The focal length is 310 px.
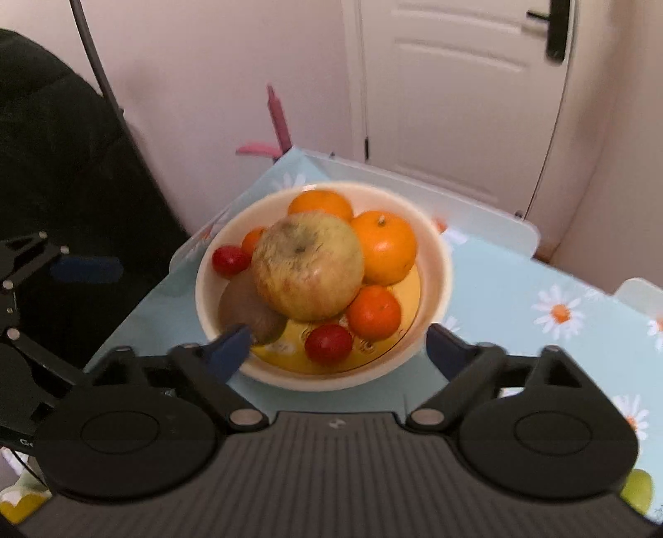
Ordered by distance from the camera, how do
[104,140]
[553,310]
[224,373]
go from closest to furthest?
[224,373], [553,310], [104,140]

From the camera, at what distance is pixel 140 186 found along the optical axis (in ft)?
1.518

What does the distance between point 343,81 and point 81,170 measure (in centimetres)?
103.4

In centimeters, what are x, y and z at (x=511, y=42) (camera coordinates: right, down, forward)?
(55.4, -68.3, 68.0)

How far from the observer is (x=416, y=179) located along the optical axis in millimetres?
1316

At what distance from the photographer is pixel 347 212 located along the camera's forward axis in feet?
0.852

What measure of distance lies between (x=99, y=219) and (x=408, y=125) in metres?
1.114

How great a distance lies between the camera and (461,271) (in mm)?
259

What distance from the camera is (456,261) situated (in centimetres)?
26.6

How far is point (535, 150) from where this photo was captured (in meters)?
0.890

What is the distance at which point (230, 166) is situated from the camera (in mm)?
832

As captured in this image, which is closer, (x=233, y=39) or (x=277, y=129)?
(x=277, y=129)

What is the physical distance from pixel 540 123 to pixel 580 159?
7.78 inches

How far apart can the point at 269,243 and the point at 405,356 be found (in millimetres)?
109

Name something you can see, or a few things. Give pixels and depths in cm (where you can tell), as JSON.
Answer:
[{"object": "cream bowl", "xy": [435, 257], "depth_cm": 23.6}, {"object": "brown kiwi", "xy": [248, 311], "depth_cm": 20.3}, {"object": "light blue daisy-print cloth", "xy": [517, 289], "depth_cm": 23.8}, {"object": "green fruit", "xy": [638, 490]}, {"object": "large yellow-red apple", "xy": [308, 267], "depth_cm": 17.5}]

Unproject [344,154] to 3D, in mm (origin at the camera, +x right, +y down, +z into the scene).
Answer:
(36, -465, 1332)

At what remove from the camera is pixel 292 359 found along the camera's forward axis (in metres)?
0.213

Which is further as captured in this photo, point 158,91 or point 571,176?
point 571,176
